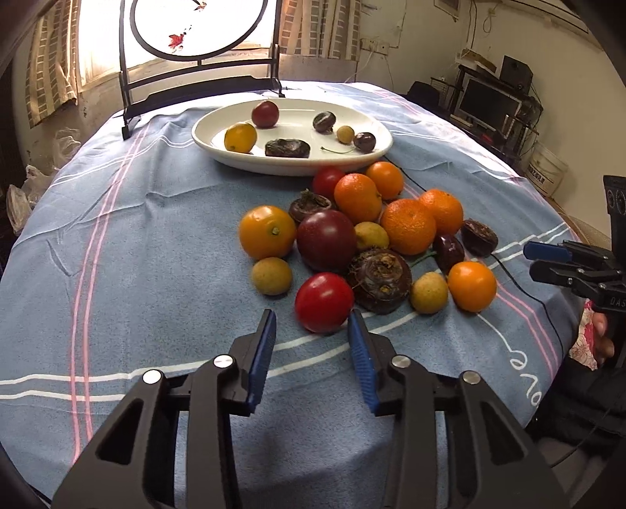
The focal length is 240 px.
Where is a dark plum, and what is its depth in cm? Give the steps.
Pixel: (326, 240)
Endpoints: (296, 241), (357, 241)
Apparent size = 357 − 296 = 61 px
True size ≈ 3.8 cm
Depth = focal length × true size ÷ apparent size = 240 × 3.8 ÷ 61 = 15.0 cm
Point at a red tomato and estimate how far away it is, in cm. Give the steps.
Pixel: (324, 301)
Endpoints: (308, 331), (338, 275)
Apparent size = √((338 − 308)² + (331 − 275)²) = 64 px
True size ≈ 3.4 cm
Depth = focal length × true size ÷ apparent size = 240 × 3.4 ÷ 64 = 12.8 cm
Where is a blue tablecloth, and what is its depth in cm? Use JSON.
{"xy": [117, 255], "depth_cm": 15.1}
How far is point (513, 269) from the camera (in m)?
0.17
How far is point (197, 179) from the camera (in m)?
0.22
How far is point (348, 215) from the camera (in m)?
0.17
